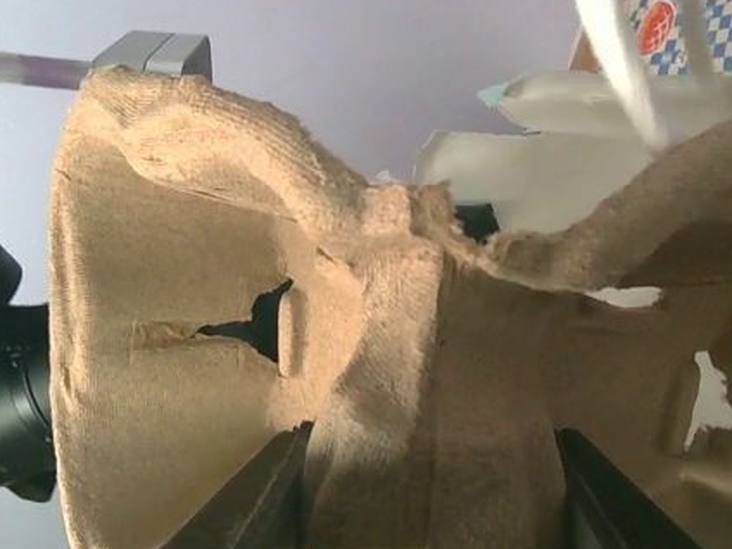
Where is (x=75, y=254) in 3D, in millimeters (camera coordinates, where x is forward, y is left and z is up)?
(130, 54, 4)

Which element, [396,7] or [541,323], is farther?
[396,7]

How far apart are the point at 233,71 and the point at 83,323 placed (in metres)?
0.54

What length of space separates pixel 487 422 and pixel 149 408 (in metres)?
0.08

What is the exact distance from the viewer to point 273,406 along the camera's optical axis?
0.468ft

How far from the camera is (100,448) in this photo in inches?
5.51

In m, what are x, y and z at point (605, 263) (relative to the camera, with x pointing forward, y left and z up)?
(0.076, -0.027, 0.001)

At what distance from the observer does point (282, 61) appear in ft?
2.12

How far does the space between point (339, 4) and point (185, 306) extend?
0.58 meters

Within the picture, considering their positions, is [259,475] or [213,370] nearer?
[259,475]

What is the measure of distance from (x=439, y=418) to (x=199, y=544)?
2.9cm

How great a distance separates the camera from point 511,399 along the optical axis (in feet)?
0.27

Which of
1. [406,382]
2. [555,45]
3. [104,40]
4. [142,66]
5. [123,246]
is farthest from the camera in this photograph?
[555,45]

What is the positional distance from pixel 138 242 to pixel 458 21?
643 millimetres

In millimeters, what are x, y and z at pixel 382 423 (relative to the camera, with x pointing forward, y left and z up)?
(78, -2, -17)

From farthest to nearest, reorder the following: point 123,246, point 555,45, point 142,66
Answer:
point 555,45
point 142,66
point 123,246

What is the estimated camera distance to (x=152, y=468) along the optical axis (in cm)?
14.1

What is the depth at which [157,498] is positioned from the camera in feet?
0.46

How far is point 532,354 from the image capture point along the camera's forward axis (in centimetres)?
8.7

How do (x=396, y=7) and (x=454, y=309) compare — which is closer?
(x=454, y=309)

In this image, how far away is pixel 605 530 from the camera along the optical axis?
6.7 centimetres

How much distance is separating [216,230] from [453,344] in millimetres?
68

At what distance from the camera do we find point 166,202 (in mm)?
129
